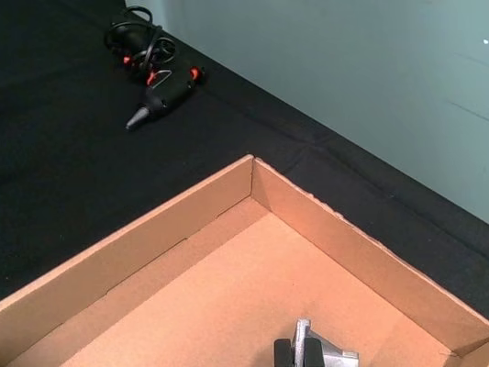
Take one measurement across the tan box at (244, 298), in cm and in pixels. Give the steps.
True size ≈ 24.0 cm
Opposite edges: (8, 298), (455, 298)
Size in the image = 455 − 8 = 447 px
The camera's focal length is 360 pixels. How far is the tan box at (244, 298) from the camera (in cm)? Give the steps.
Distance from the camera = focal length × true size / size in the image = 360 × 24.0 / 447 = 19.3 cm
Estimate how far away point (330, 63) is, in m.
0.653
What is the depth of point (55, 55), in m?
0.406
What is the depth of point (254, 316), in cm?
22.8
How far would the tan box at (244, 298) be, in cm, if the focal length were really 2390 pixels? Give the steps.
Distance from the camera = focal length × true size / size in the image = 2390 × 24.0 / 447 = 128.3 cm
